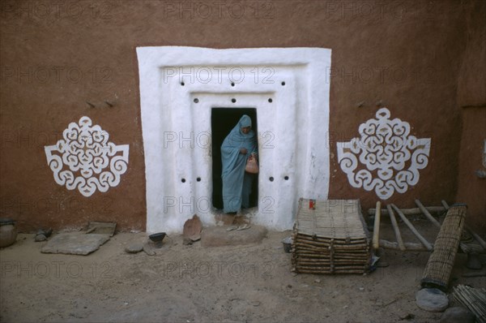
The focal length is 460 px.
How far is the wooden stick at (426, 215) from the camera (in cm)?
512.5
